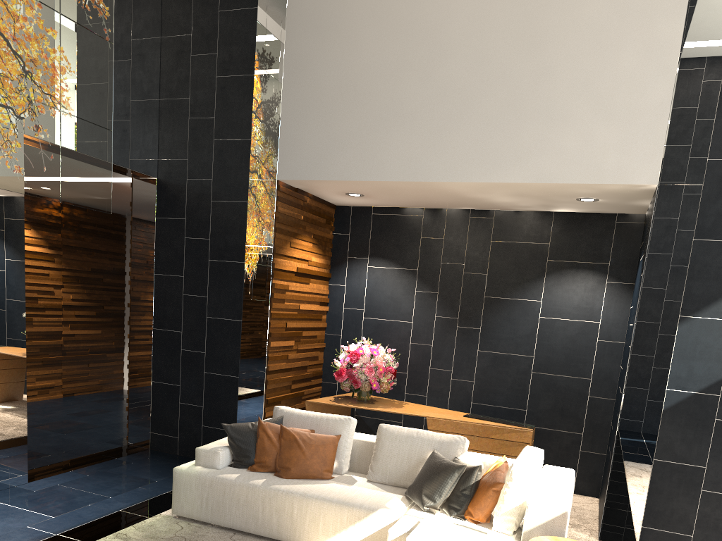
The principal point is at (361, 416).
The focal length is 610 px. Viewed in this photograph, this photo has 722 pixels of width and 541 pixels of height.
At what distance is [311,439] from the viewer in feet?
15.0

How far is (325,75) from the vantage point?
531 centimetres

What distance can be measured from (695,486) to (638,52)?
3.26 metres

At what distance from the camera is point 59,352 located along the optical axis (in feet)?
29.1

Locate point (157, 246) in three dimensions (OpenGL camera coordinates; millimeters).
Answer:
(-2073, 1729, -6195)

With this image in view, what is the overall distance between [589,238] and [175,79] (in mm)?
4280

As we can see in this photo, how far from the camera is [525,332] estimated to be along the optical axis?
6.24 metres

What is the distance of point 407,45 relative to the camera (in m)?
5.02

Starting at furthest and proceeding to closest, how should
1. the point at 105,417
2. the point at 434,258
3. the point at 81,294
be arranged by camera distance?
the point at 81,294
the point at 105,417
the point at 434,258

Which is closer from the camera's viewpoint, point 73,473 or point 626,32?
point 626,32

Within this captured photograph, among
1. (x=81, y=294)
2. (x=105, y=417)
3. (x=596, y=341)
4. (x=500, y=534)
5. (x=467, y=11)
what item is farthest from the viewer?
(x=81, y=294)

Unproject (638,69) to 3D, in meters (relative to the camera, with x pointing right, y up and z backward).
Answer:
(2.03, 2.54, -4.45)

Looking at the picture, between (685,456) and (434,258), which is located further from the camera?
(434,258)

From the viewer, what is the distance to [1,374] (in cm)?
480

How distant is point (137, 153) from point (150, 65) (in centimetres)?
83

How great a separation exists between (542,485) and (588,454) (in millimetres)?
2496

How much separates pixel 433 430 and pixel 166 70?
433 cm

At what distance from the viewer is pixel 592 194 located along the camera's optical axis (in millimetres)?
5058

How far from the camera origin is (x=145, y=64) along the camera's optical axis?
5.72 meters

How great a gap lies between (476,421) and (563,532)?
2.27 metres

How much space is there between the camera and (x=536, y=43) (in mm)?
4670

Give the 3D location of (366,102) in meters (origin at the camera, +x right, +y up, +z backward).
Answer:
(0.05, 2.69, -5.21)

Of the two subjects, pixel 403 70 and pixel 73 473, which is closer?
pixel 403 70
